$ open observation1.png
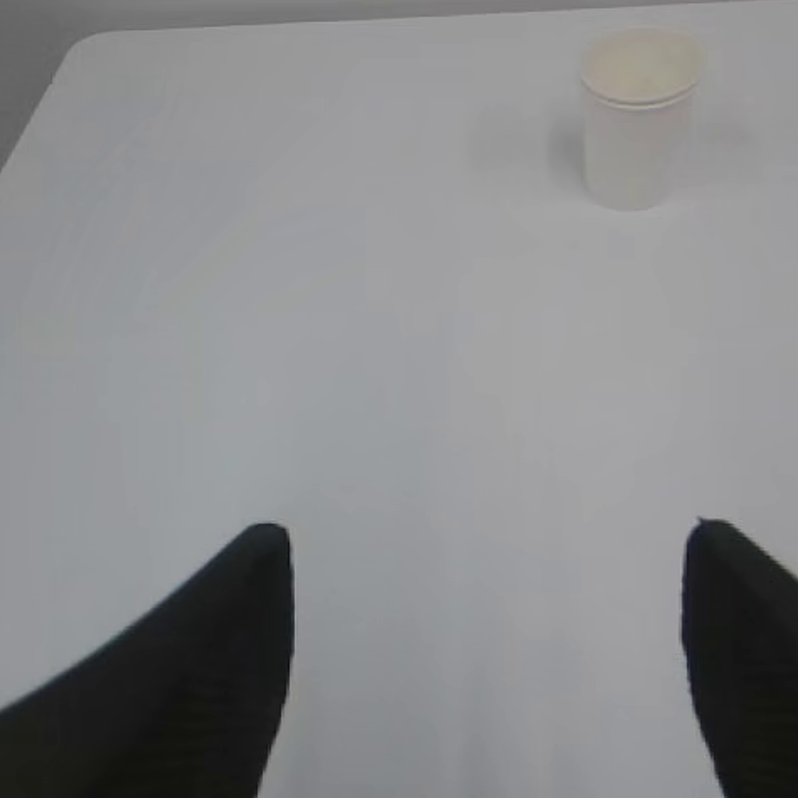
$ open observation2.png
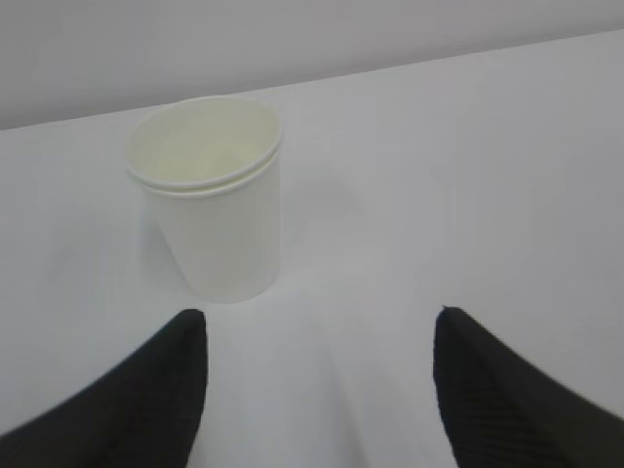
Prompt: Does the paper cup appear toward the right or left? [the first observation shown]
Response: Right.

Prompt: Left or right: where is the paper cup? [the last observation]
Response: Left.

